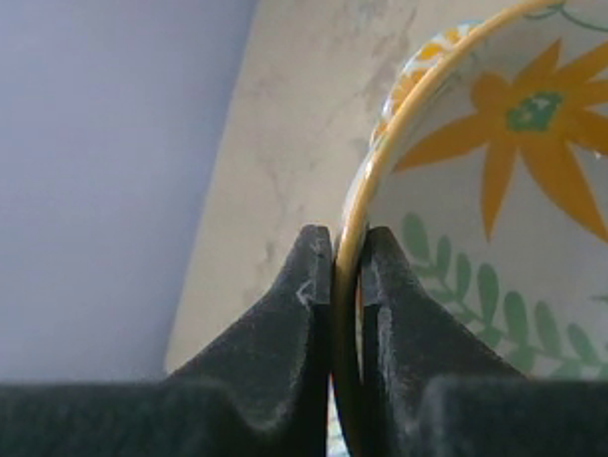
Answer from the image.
farther item, the point at (104, 304) vs the point at (589, 68)	The point at (104, 304)
farthest of the point at (525, 233) and the point at (392, 372)	The point at (525, 233)
the point at (535, 243) depth value	0.173 m
estimated depth of the point at (549, 82)	0.153 m
sensor-to-point at (211, 237) distance	0.746 m
3D dist the point at (211, 237) to the point at (104, 304)	0.136 m
true distance the point at (549, 82) to the point at (535, 243)	0.038 m
